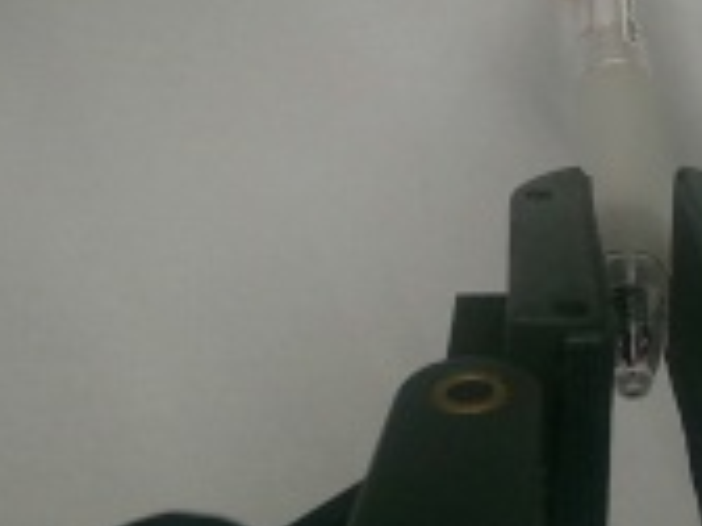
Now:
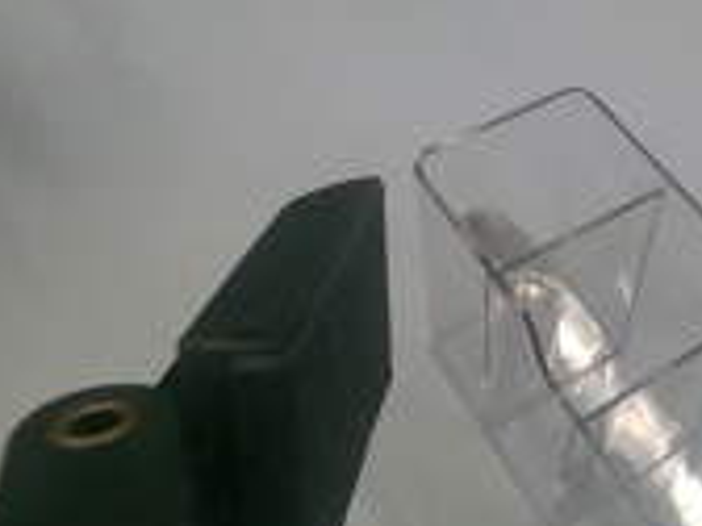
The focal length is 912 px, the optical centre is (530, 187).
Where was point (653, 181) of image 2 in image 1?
out of view
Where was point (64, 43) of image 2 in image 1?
out of view
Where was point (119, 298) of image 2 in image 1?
out of view
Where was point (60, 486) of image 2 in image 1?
on the gripper
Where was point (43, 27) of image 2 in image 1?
out of view
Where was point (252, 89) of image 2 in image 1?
out of view
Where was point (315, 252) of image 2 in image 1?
on the gripper
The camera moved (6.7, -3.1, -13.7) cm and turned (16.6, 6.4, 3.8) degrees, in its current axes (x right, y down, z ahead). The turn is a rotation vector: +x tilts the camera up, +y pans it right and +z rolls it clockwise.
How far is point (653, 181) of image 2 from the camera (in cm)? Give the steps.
Match in image 1: out of view, so can't triangulate
Depth ~ 26.6 cm
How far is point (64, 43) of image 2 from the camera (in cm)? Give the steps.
Match in image 1: out of view, so can't triangulate
Depth ~ 42.3 cm
